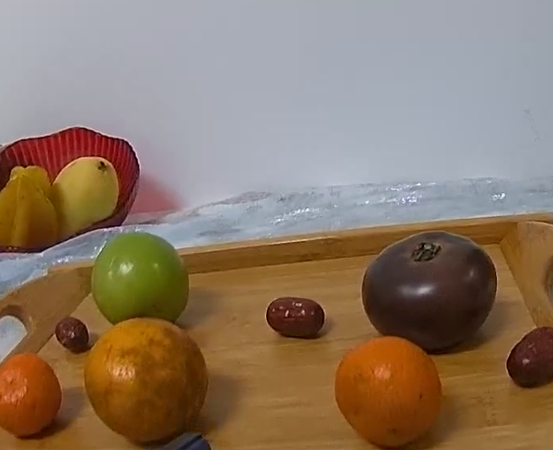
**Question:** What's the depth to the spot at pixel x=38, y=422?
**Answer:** Around 264 mm.

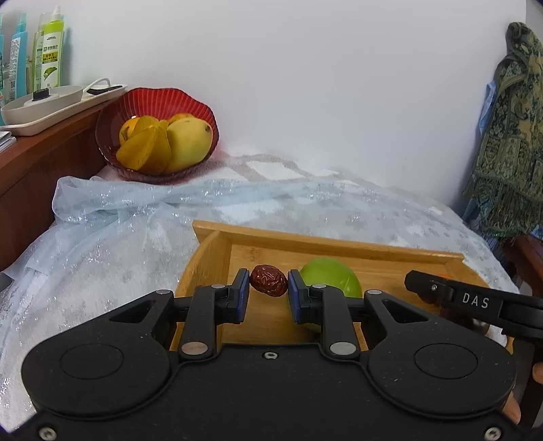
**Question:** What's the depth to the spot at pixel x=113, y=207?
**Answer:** Around 269 mm.

